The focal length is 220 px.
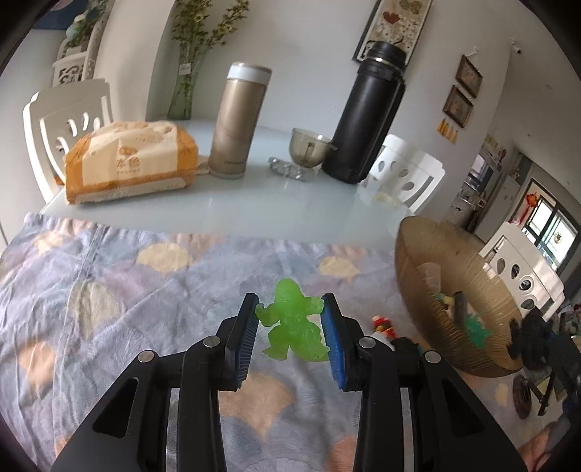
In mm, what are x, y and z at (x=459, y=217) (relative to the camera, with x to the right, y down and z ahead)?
(3321, -489, 3402)

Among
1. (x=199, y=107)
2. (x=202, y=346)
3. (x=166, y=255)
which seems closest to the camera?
(x=202, y=346)

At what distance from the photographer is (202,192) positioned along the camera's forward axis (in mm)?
306

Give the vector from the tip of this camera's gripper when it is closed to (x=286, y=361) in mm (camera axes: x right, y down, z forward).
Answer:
(-1, 57, 25)

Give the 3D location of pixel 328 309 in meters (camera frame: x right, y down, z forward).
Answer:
(0.020, 0.034, 0.109)

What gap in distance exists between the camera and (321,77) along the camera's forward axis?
2.401 ft

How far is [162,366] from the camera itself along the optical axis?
0.067 m

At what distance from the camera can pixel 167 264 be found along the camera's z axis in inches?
7.39

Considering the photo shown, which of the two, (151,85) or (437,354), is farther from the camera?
(151,85)

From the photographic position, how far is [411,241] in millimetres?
293

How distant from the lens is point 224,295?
0.609 ft

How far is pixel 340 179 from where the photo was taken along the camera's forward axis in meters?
0.543

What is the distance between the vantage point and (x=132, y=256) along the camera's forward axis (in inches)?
7.03

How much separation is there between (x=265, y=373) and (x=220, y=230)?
169 millimetres

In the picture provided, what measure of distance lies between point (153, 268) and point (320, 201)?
12.16 inches

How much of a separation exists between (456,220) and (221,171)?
180.77 inches

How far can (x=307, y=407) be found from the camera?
5.07 inches

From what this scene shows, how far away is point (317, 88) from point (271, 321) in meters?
0.950

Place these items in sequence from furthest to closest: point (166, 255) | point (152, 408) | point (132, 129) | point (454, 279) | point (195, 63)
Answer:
point (195, 63)
point (454, 279)
point (132, 129)
point (166, 255)
point (152, 408)

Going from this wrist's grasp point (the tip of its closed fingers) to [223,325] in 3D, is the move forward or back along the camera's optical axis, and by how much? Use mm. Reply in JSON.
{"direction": "back", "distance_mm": 36}

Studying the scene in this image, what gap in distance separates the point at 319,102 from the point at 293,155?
0.490 meters

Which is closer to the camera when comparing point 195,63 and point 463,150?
point 195,63

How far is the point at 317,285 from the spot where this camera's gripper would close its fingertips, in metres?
0.105

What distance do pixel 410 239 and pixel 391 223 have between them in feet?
0.531

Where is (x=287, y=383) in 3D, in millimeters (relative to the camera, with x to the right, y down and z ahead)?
(-1, 103, 141)

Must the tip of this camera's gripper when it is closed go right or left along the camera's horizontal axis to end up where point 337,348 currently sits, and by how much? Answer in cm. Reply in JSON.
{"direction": "right", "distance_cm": 2.0}
